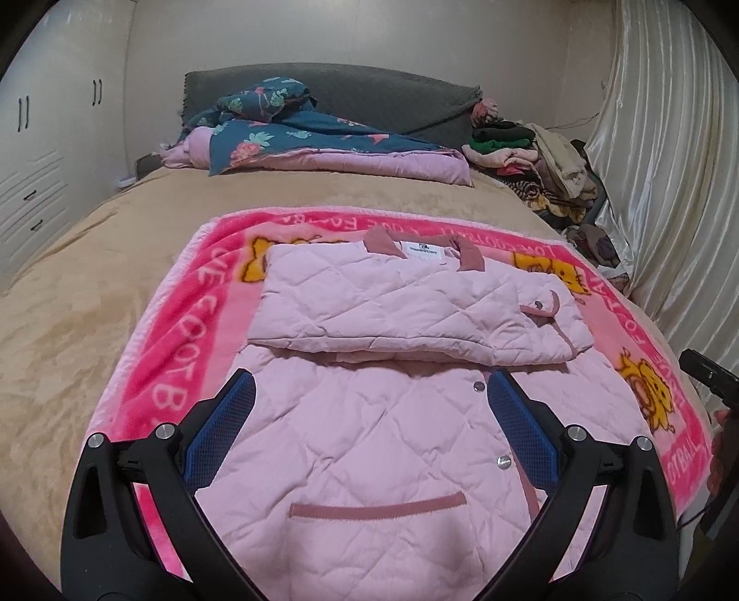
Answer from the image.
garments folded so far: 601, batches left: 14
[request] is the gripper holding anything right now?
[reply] no, its jaws are open with nothing gripped between them.
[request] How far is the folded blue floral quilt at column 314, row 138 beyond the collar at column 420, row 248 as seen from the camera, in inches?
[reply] I'd say 22.3 in.
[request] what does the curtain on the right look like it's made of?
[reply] shiny, satin-like fabric
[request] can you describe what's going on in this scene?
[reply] a pale pink quilted jacket is laid out on a bright pink printed blanket on a bed, with its upper part folded over. behind it there's rolled-up floral bedding by a dark grey headboard and a messy pile of clothes. white cupboards are on the left and a pale curtain hangs on the right.
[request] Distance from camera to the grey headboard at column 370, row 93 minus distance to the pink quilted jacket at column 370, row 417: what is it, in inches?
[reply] Estimated 51.9 in.
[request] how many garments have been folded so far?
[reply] 601 garments have been folded so far.
